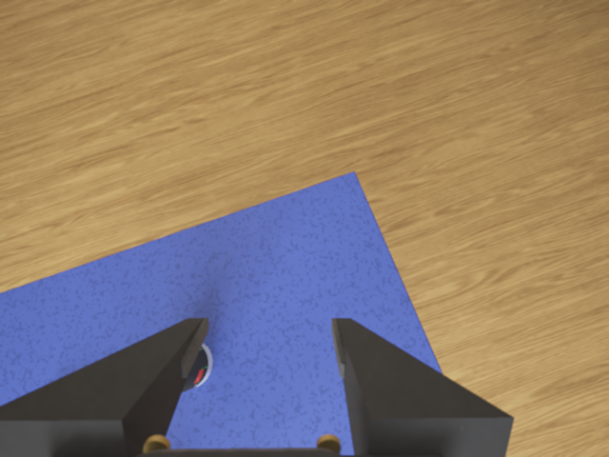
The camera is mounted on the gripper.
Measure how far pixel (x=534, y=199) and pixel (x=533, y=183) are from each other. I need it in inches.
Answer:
~2.4 in.
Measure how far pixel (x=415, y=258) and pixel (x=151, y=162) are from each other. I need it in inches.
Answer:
~41.9 in.
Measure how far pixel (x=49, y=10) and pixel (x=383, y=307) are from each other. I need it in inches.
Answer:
~84.6 in.
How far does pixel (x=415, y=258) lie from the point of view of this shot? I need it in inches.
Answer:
~42.1 in.
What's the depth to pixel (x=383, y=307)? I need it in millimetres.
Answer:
~411 mm.
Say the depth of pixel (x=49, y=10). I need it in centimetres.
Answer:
~157.4 cm.
